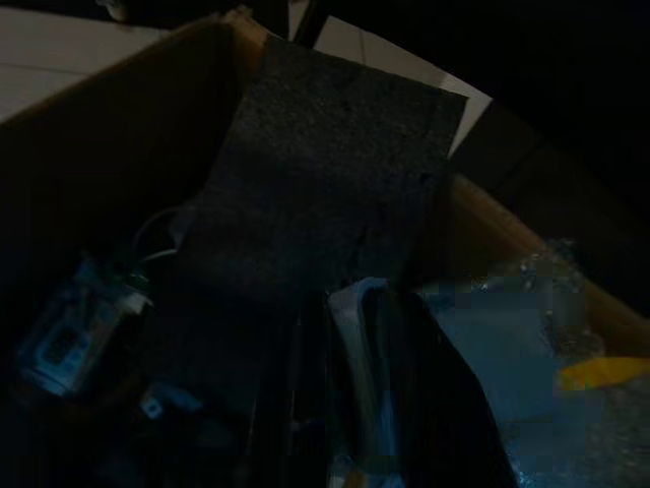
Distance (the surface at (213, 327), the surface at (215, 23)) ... 20.7 centimetres
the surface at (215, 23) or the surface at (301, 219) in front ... The surface at (301, 219)
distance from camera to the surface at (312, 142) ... 24.2 centimetres
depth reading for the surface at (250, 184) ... 24.2 centimetres
